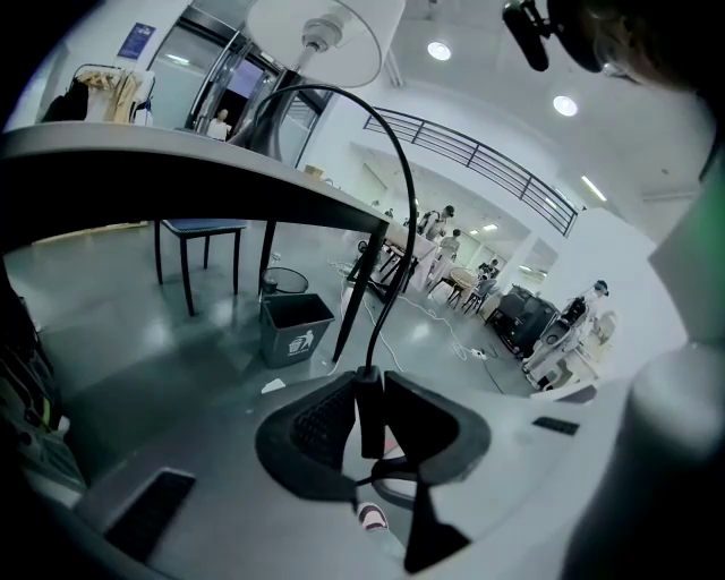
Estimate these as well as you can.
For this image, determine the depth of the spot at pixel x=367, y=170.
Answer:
Approx. 497.2cm.
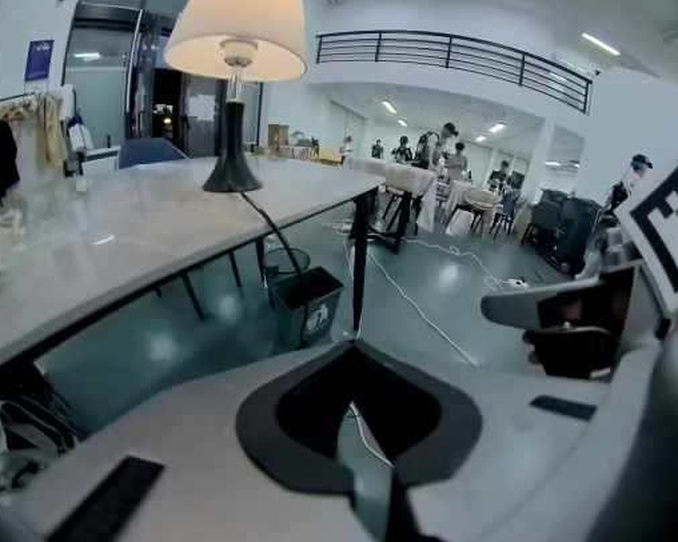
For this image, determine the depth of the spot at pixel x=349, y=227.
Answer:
Approx. 207.3cm.
